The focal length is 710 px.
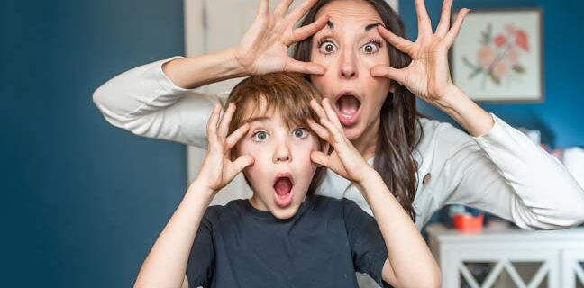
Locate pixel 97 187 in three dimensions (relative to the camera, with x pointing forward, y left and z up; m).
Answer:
(3.17, 0.87, -0.19)

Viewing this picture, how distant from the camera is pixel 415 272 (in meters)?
1.21

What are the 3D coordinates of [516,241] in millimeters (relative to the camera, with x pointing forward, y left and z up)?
(3066, -970, -422)

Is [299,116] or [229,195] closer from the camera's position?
[299,116]

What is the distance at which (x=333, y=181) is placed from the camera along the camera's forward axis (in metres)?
1.60

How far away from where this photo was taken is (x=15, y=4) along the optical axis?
10.1ft

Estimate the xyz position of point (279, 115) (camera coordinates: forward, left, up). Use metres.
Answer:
(1.34, 0.02, 0.05)

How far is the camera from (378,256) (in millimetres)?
1306

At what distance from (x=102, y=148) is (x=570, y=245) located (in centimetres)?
208

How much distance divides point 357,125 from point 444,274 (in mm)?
1749

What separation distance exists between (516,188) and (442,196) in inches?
12.5

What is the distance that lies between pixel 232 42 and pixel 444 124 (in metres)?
1.53

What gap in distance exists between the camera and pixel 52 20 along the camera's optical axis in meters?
3.17

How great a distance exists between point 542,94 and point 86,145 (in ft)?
7.26

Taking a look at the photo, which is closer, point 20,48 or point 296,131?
point 296,131

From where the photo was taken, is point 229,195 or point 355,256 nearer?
point 355,256

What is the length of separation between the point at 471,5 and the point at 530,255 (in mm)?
1270

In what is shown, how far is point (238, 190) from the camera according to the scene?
3.02m

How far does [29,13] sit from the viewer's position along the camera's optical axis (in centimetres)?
312

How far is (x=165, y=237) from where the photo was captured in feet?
3.95

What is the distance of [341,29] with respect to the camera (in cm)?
155
